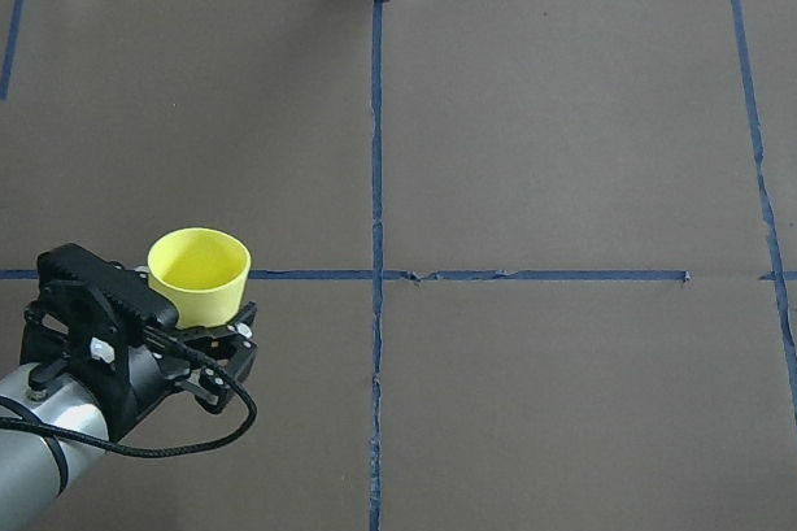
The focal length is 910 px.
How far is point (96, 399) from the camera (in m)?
0.560
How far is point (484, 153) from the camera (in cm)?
94.8
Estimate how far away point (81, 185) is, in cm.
93.2
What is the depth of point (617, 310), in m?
0.888
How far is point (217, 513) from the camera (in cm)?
81.4
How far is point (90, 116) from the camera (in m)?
0.961
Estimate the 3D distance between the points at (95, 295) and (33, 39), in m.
0.602
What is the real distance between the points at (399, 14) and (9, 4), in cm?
43.6
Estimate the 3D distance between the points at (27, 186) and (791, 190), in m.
0.784
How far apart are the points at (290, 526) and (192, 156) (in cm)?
40.4
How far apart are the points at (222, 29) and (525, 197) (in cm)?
38.8
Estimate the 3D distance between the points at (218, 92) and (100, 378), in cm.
51.4
